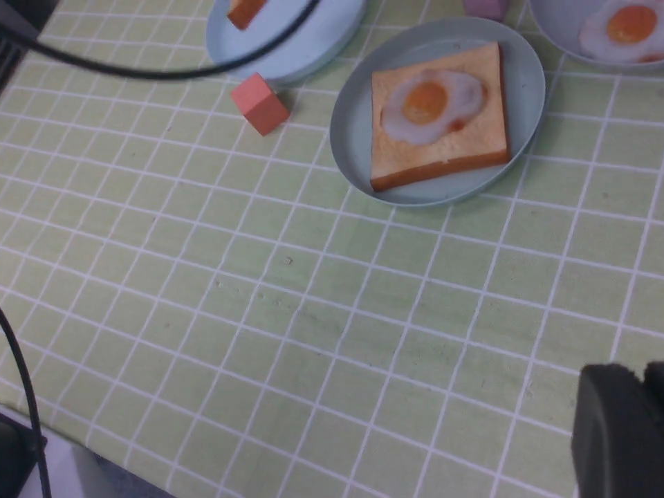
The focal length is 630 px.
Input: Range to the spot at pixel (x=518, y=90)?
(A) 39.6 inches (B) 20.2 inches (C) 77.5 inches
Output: B
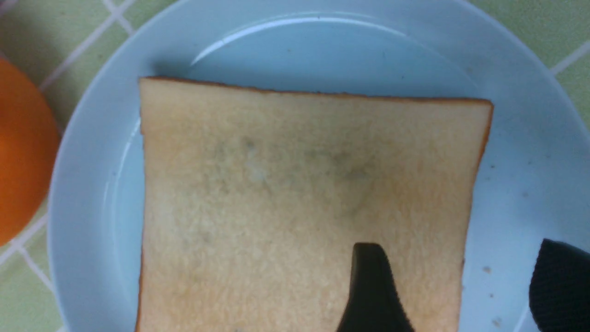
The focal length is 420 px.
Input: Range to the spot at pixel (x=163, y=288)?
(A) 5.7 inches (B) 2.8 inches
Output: A
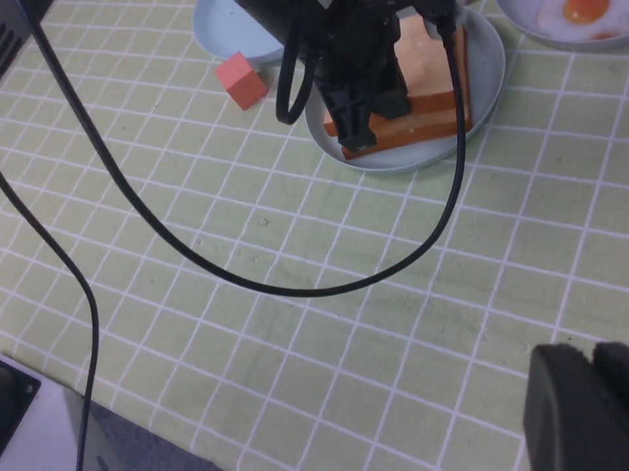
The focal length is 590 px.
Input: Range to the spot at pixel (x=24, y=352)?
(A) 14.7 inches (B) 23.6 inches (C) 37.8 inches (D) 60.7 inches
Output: B
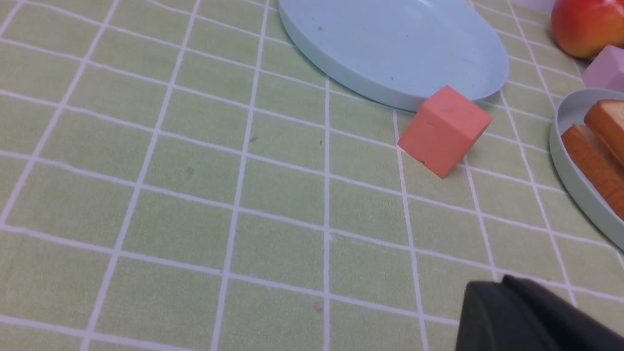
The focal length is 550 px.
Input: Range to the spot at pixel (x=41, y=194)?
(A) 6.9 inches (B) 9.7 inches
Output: B
